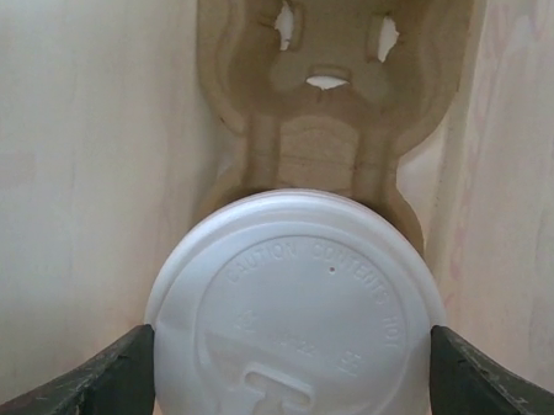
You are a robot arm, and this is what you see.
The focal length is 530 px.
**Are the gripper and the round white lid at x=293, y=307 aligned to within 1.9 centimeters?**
Yes.

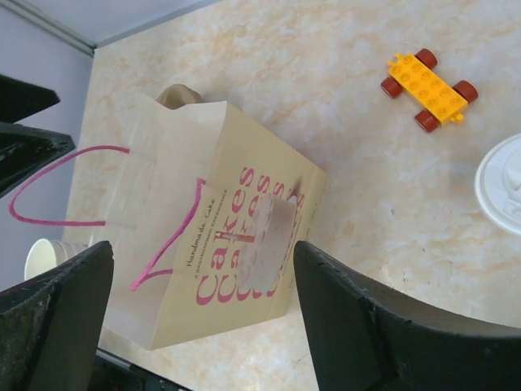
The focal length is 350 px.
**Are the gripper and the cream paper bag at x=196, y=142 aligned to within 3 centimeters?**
No.

